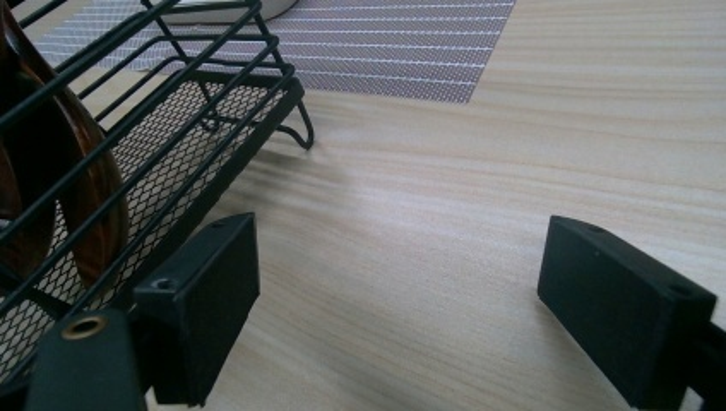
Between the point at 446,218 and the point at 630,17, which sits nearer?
the point at 446,218

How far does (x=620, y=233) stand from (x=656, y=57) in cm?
8.3

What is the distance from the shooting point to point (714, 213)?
0.107 metres

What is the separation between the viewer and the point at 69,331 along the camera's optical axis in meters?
0.053

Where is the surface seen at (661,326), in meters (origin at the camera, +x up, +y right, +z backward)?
(-0.020, 0.050, -0.061)

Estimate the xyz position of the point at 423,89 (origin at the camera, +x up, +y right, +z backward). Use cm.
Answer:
(5.4, 2.9, -17.1)

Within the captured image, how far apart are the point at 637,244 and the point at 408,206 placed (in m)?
0.072

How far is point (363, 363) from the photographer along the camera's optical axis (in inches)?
4.41

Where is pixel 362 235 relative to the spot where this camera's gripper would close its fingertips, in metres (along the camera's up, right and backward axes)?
(-0.002, -0.009, -0.025)

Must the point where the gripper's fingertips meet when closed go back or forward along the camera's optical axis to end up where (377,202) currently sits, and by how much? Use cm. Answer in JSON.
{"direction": "forward", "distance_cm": 3.1}

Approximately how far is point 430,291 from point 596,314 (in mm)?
50

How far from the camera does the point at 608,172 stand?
12.3 centimetres

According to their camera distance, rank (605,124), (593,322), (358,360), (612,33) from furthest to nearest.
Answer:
(612,33) > (605,124) > (358,360) > (593,322)

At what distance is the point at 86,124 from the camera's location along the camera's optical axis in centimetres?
10.5

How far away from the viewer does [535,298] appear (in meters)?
0.109

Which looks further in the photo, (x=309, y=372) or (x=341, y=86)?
(x=341, y=86)

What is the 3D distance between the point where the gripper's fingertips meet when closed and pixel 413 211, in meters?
0.027

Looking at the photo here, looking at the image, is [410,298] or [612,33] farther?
[612,33]

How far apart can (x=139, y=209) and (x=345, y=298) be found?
0.121 metres

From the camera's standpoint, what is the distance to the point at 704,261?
0.101 meters

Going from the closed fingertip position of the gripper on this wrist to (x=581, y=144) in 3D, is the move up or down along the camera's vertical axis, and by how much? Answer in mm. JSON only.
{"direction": "up", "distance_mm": 30}

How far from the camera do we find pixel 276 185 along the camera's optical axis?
163mm

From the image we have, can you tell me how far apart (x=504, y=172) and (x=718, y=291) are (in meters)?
0.066

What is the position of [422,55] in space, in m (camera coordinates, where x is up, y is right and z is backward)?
(0.075, 0.030, -0.185)

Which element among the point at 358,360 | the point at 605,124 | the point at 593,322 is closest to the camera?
the point at 593,322

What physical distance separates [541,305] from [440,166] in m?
0.062

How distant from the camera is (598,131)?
0.133 m
